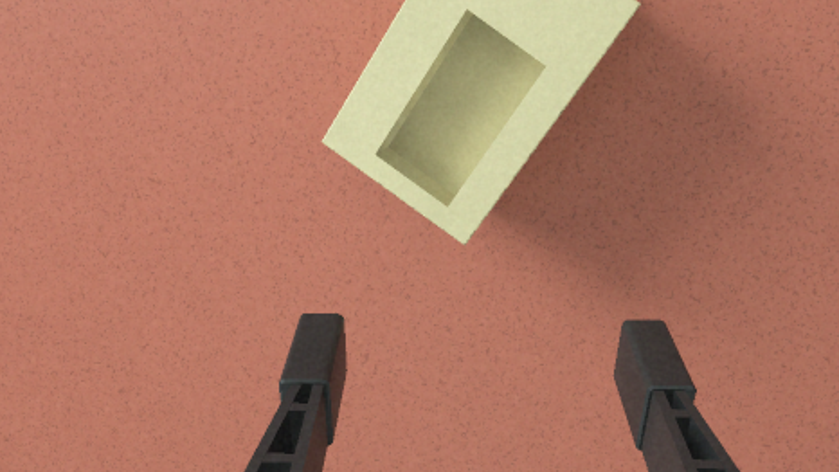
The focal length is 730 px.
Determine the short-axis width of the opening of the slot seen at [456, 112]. About 3.0 cm.
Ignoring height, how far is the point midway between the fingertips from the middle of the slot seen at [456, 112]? About 4.6 cm.
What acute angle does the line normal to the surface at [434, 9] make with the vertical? About 0°.
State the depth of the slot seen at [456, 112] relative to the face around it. About 1.5 cm.
